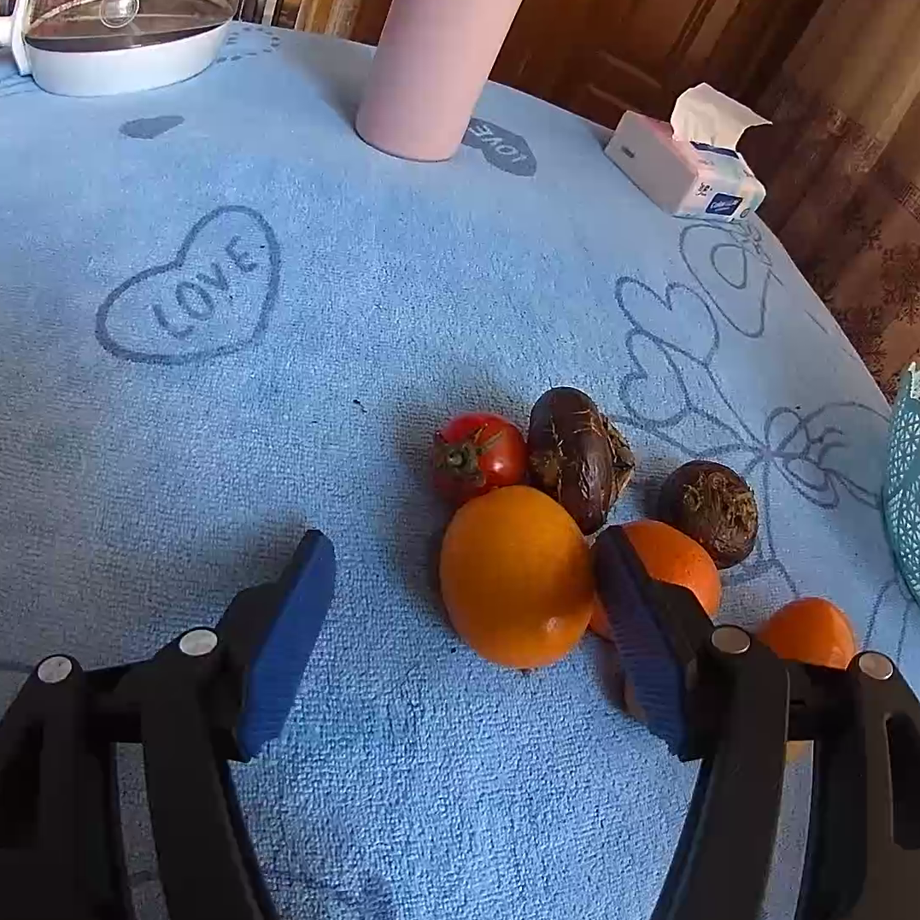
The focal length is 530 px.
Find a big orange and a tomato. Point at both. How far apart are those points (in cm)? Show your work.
Big orange: pixel (517, 577), depth ≈ 10.6 cm
Tomato: pixel (476, 454), depth ≈ 13.2 cm
Offset in the image plane ≈ 2.5 cm
Depth offset = 13.2 - 10.6 = 2.6 cm
Straight-line distance = sqrt(offset in the image plane^2 + depth offset^2) = sqrt(2.5^2 + 2.6^2) = 3.6 cm
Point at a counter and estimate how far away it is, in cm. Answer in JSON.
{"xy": [126, 436], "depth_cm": 11.8}
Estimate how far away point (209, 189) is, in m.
0.19
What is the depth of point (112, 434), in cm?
11.7
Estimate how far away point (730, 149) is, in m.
0.38
